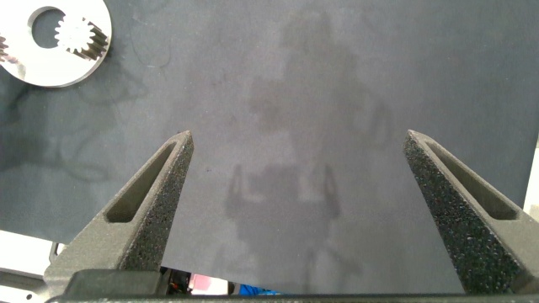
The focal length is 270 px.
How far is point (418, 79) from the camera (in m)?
0.329
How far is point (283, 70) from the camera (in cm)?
32.8
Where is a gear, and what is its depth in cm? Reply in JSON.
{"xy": [81, 38], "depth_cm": 29.1}
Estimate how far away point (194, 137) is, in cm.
32.6
